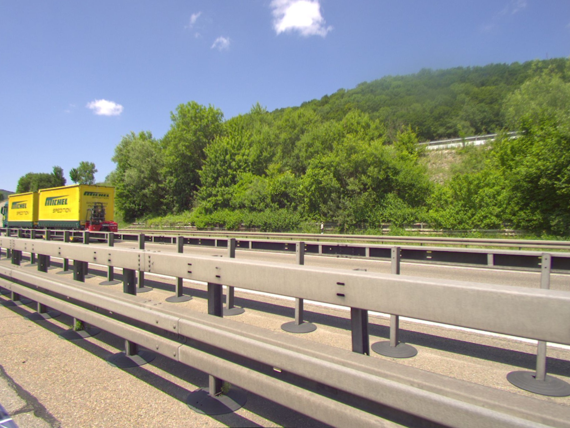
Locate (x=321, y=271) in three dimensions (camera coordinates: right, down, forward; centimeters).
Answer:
(105, 166, 1058)

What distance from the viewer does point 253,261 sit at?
1327cm

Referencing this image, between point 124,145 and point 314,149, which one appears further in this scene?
point 124,145

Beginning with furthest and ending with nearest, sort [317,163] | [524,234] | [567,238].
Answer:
1. [317,163]
2. [524,234]
3. [567,238]

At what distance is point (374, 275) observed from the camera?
10024 millimetres

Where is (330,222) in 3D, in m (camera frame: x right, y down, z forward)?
(3.15, 0.60, 25.27)

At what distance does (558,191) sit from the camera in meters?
17.8

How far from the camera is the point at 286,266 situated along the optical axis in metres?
11.7

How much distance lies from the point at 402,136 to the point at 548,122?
14153mm

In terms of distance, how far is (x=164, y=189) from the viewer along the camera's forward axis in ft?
129

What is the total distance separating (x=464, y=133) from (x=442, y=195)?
41.7 feet

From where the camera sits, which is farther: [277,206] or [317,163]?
[277,206]

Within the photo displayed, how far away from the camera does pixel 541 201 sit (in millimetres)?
18749

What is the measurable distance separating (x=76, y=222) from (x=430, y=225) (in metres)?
23.2

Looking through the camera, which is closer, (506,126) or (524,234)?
(524,234)

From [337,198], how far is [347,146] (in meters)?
3.56

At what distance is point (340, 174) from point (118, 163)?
101 feet

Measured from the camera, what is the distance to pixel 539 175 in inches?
716

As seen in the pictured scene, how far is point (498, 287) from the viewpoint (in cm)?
830

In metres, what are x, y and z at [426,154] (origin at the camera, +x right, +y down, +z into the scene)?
(13.13, -5.39, 34.32)

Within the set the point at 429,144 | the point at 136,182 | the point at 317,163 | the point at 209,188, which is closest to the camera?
the point at 317,163

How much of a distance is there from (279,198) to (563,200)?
55.3ft

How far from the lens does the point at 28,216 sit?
29767 millimetres
